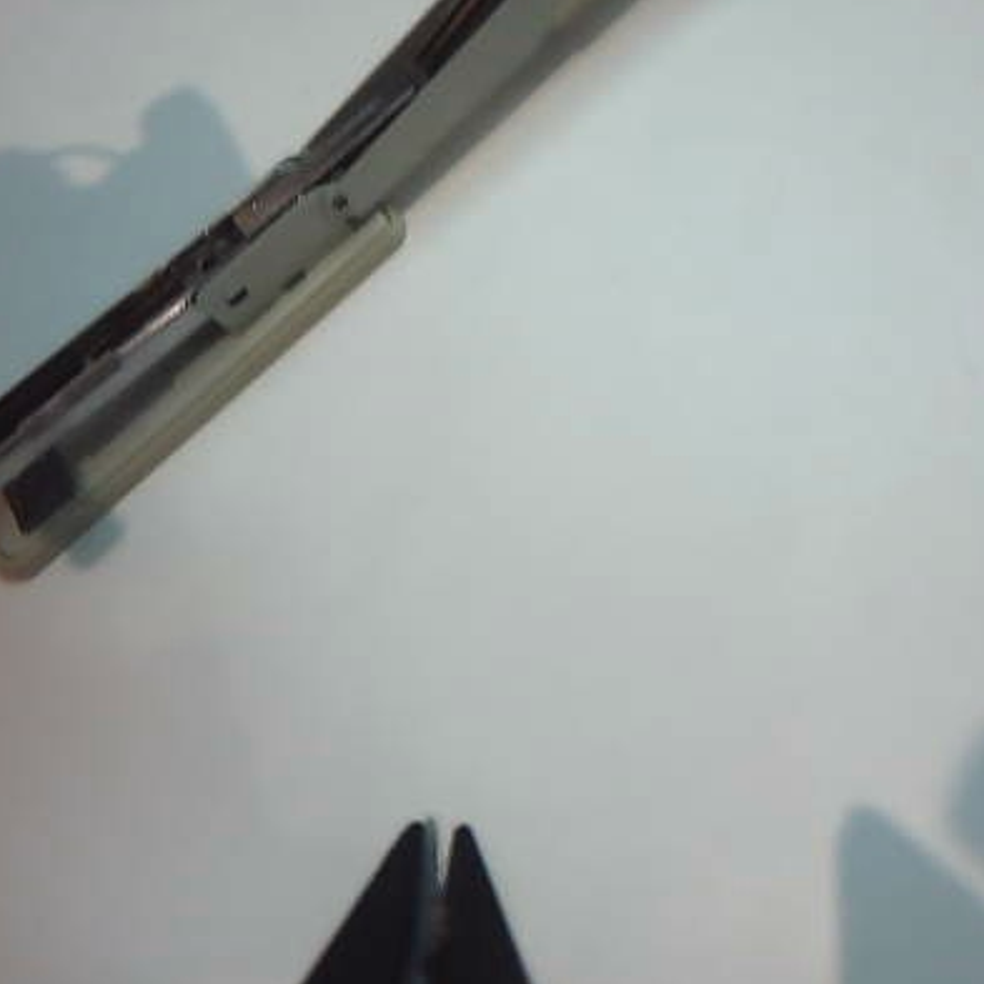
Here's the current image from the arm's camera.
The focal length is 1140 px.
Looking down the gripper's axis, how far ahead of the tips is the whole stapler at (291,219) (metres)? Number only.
0.242

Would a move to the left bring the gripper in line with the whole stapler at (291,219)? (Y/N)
Y.

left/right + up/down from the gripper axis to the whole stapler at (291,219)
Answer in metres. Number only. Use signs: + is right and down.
(-0.068, 0.041)

